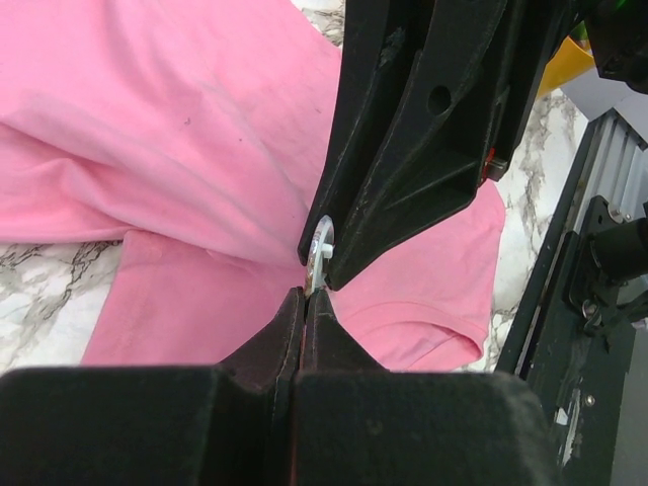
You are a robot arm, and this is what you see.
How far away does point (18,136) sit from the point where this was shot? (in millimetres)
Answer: 252 mm
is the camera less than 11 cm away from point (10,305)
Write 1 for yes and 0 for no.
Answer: 0
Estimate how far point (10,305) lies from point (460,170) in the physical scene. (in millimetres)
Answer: 250 mm
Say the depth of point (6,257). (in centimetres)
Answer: 22.8 cm
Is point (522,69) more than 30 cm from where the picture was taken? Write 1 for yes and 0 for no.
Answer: 0
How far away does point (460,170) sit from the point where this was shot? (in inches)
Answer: 6.5 in
